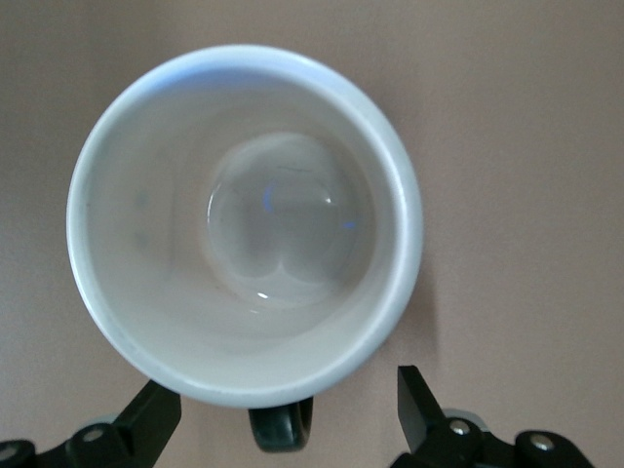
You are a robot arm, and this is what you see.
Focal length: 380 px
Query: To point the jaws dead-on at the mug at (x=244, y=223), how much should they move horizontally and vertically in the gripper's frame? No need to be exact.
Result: Left 2 centimeters and up 6 centimeters.
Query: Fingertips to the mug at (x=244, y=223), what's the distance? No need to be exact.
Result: 7 centimeters.
